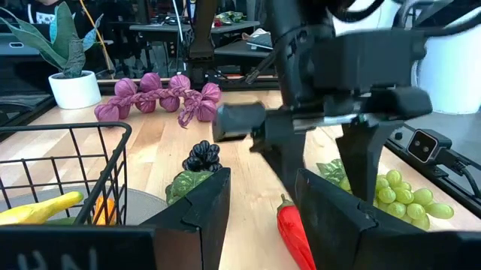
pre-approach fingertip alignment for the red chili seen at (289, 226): Right by 1.7 inches, down by 5.3 inches.
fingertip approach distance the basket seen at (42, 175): 9.6 inches.
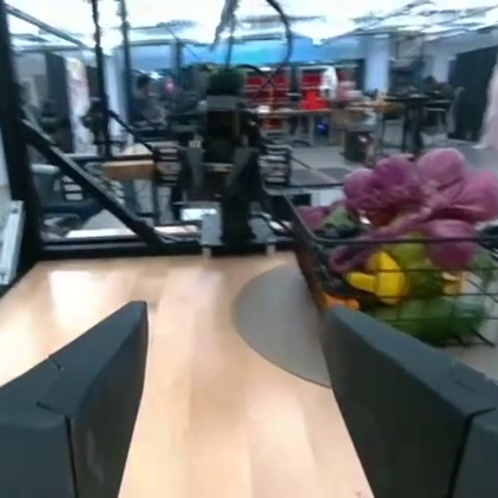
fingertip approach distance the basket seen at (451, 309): 11.8 inches.
